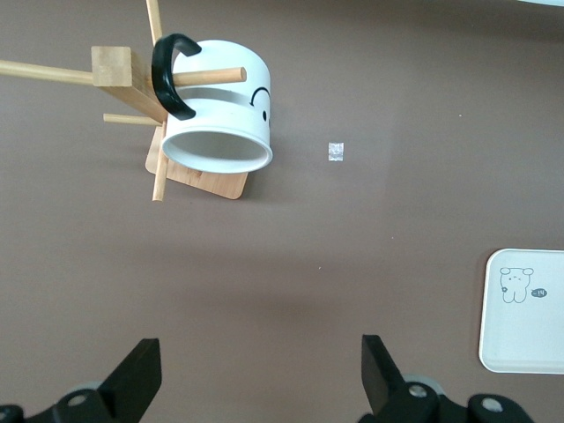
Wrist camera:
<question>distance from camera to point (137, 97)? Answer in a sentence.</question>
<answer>The range from the camera to point (137, 97) is 9.7 inches.</answer>
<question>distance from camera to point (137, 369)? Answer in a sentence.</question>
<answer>The range from the camera to point (137, 369) is 5.0 inches.</answer>
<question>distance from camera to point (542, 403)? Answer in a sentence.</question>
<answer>The range from the camera to point (542, 403) is 24.0 inches.</answer>
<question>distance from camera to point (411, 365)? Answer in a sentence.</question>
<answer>The range from the camera to point (411, 365) is 23.5 inches.</answer>
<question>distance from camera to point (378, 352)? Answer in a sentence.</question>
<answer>The range from the camera to point (378, 352) is 5.1 inches.</answer>
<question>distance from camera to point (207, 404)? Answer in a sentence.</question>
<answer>The range from the camera to point (207, 404) is 23.3 inches.</answer>
